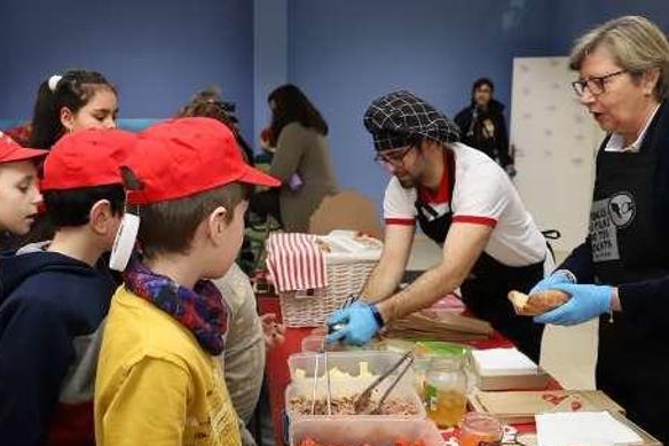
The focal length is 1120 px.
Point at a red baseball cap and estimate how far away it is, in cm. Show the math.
Location: (187, 161)
Edge pixels: (126, 165), (278, 180)
Size in pixels = √((278 − 126)² + (180 − 165)²) = 153 px
Physical size ≈ 24.5 cm
Distance from the camera = focal length × physical size / size in pixels = 1120 × 24.5 / 153 = 179.3 cm
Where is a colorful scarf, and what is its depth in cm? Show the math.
Location: (183, 304)
Edge pixels: (126, 267), (226, 330)
Size in pixels = √((226 − 126)² + (330 − 267)²) = 118 px
Physical size ≈ 18.9 cm
Distance from the camera = focal length × physical size / size in pixels = 1120 × 18.9 / 118 = 179.4 cm
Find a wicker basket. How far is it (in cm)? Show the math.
Location: (335, 289)
Edge pixels: (285, 326), (379, 242)
Size in pixels = √((379 − 285)² + (326 − 242)²) = 126 px
Physical size ≈ 33.8 cm
Distance from the camera = focal length × physical size / size in pixels = 1120 × 33.8 / 126 = 300.4 cm
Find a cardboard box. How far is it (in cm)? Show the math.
Location: (540, 404)
Edge pixels: (470, 405), (621, 406)
Size in pixels = √((621 − 470)² + (406 − 405)²) = 151 px
Physical size ≈ 31.1 cm
Distance from the camera = focal length × physical size / size in pixels = 1120 × 31.1 / 151 = 230.7 cm
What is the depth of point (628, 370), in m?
2.462
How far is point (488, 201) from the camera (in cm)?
272.3
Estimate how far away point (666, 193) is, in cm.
231.3
